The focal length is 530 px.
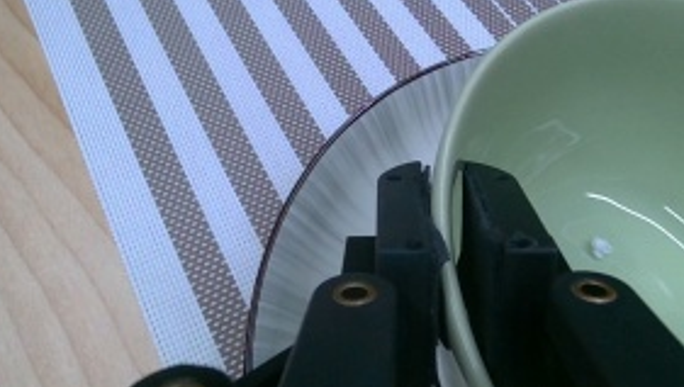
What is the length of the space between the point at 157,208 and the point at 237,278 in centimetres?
3.5

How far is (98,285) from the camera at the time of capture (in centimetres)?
16.0

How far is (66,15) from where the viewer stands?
0.678 ft

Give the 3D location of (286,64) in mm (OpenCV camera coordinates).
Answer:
(-20, -48, 197)

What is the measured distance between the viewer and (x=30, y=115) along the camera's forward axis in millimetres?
187

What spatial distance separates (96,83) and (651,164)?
183 millimetres

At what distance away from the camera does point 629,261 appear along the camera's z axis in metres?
0.145

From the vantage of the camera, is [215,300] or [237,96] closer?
[215,300]

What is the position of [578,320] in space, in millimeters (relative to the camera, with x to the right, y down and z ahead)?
(28, 15, 61)

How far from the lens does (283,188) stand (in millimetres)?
173

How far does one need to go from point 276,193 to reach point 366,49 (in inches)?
2.69

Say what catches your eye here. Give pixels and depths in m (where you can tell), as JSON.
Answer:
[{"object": "brown-and-white striped mat", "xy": [188, 62], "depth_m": 0.197}, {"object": "white plate", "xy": [337, 232]}, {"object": "pale green bowl", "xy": [665, 181], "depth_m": 0.144}]

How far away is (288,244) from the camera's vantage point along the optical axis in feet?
0.437

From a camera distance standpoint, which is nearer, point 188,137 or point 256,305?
point 256,305

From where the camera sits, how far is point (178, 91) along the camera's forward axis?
7.52 inches

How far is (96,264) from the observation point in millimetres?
163

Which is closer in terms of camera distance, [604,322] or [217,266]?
[604,322]

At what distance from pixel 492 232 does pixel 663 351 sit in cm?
2.7
